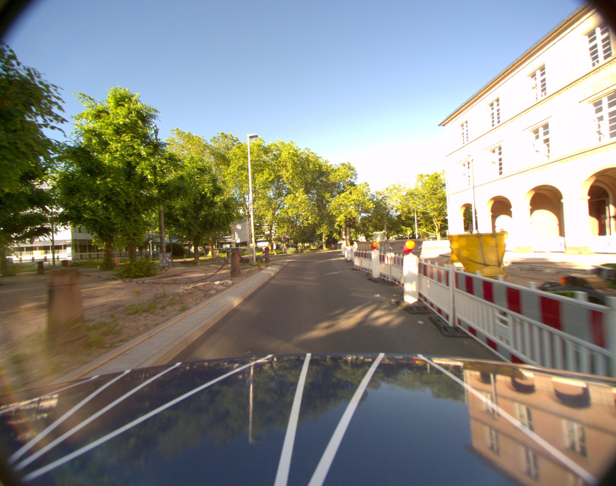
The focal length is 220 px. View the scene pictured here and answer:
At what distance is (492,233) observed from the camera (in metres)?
18.8

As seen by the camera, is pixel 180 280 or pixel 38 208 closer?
pixel 180 280

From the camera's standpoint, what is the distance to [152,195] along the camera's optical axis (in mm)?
11359

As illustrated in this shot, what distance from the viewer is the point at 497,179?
57.2 feet

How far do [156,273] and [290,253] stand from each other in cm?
2164

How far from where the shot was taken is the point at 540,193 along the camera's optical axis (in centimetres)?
1707

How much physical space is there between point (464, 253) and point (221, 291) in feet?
23.3

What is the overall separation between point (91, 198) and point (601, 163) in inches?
1012

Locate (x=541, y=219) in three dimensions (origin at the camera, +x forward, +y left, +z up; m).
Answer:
(17.28, -18.53, 2.07)

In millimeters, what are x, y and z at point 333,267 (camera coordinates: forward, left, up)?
(14671, -1621, -1481)

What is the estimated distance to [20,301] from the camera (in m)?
7.28

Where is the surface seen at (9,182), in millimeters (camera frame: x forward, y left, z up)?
(5140, 7115, 1504)

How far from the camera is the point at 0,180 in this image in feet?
16.2

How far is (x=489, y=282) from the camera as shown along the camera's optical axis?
15.8ft

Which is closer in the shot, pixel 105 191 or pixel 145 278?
pixel 105 191

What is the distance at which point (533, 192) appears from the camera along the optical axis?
49.9 ft

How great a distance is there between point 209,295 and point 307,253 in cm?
2576

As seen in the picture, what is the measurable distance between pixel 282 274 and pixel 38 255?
37.5m

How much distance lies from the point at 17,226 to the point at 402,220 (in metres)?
54.3

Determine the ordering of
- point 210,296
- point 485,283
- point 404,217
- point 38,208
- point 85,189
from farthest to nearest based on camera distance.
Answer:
point 404,217 > point 38,208 > point 85,189 > point 210,296 > point 485,283

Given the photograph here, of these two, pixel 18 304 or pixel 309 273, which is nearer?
pixel 18 304

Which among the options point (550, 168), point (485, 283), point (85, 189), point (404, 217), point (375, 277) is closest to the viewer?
point (485, 283)

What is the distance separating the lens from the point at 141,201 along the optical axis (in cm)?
1135
